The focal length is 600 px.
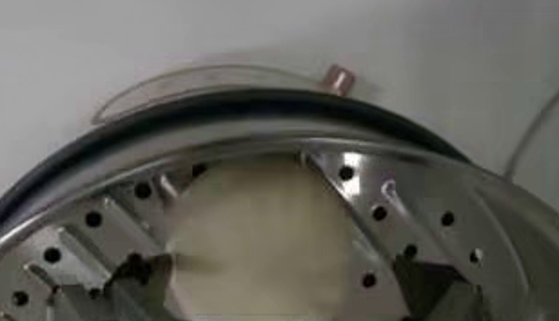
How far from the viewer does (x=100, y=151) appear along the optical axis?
0.762 ft

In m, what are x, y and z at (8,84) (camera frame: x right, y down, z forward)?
(-0.169, -0.047, 0.360)

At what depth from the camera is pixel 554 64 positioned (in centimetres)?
43.1

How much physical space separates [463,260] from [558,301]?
0.141 feet

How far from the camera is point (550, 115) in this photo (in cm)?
43.6

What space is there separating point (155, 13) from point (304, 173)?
0.173 meters

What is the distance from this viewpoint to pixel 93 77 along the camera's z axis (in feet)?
1.211

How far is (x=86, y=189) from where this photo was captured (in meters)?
0.207

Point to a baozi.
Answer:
(254,242)

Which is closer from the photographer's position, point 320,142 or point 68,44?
point 320,142

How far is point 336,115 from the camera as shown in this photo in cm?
21.1

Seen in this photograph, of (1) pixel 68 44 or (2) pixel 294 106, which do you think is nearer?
(2) pixel 294 106

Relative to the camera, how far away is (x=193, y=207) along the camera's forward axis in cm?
25.5

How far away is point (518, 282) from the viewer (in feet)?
0.944

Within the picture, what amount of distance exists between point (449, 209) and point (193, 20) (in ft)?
0.652

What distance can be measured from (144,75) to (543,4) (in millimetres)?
282

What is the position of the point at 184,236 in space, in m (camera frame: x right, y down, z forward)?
(-0.041, 0.032, 0.256)

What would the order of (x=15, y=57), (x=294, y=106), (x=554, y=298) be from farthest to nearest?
(x=15, y=57) → (x=554, y=298) → (x=294, y=106)
